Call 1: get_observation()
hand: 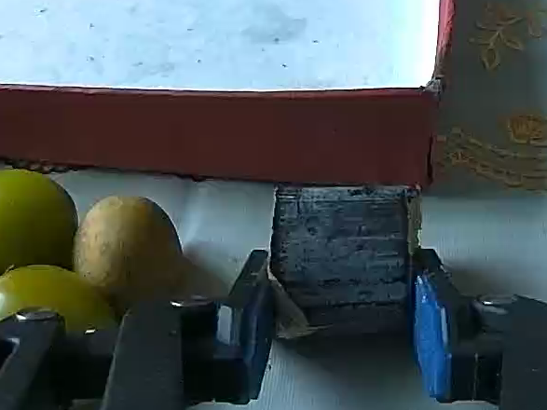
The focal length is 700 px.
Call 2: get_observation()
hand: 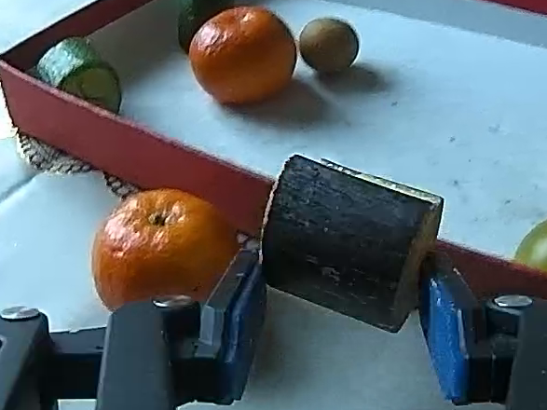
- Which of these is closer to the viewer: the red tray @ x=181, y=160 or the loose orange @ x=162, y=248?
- the loose orange
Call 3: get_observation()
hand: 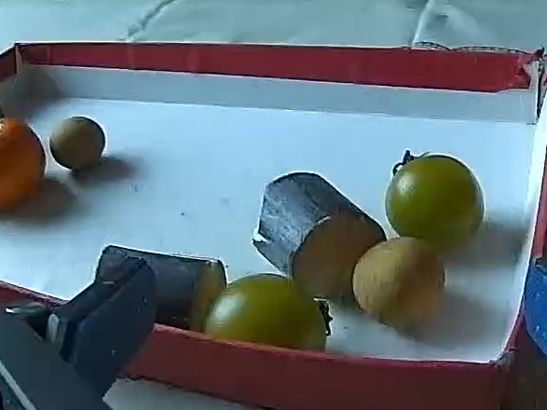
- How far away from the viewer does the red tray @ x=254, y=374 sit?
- 0.180 m
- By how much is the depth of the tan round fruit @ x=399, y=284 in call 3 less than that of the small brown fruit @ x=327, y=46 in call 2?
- 0.100 m
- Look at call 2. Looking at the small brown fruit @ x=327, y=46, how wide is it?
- 0.028 m
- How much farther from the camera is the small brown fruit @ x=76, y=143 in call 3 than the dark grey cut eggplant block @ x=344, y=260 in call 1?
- 0.184 m
